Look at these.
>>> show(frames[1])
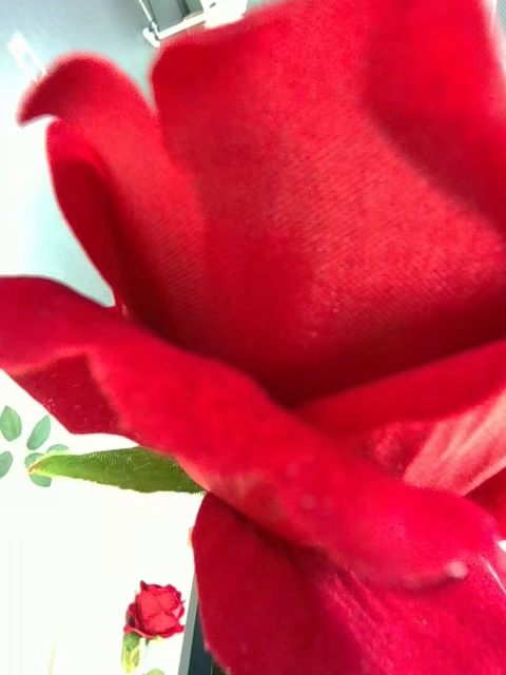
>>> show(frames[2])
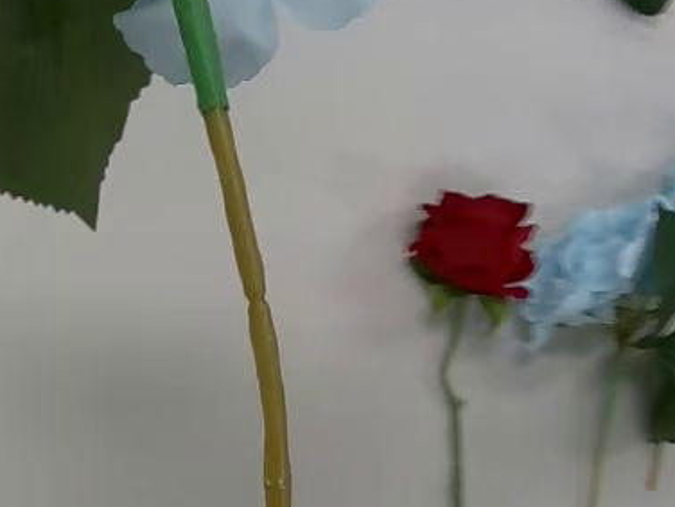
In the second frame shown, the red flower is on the right.
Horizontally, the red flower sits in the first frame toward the left.
